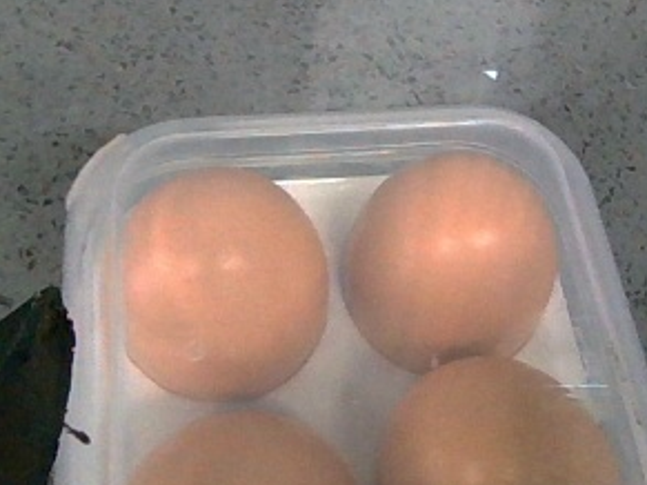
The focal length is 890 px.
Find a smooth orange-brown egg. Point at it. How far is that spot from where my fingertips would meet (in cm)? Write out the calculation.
Where the fingertips would meet: at (430, 325), depth ≈ 10.2 cm
Smooth orange-brown egg: at (450, 259), depth ≈ 15.3 cm
Ahead = object depth − fingertip depth = 15.3 − 10.2 = 5.1 cm
Right of the fingertips ≈ 0.8 cm
Down from the fingertips ≈ 0.0 cm
Straight-line distance = √(ahead² + right² + down²) = √(5.1² + 0.8² + 0.0²) = 5.2 cm
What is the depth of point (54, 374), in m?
0.10
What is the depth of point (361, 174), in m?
0.16
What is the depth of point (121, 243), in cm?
14.6
